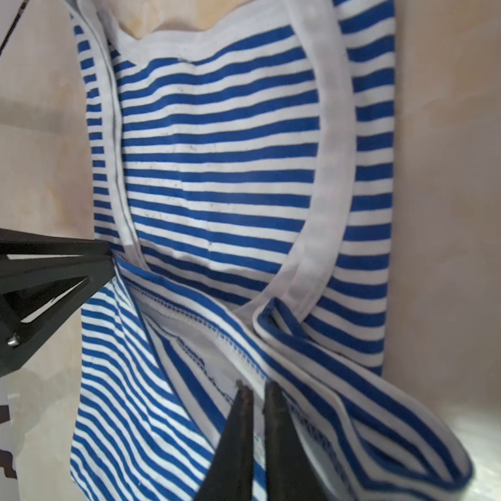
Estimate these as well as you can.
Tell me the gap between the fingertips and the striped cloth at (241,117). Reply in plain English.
From the end effector fingertips to the striped cloth at (241,117) it is 0.108 metres.

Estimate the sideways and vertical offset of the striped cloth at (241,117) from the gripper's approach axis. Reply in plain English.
The in-plane displacement from the gripper axis to the striped cloth at (241,117) amounts to 0.006 metres left and 0.076 metres up.

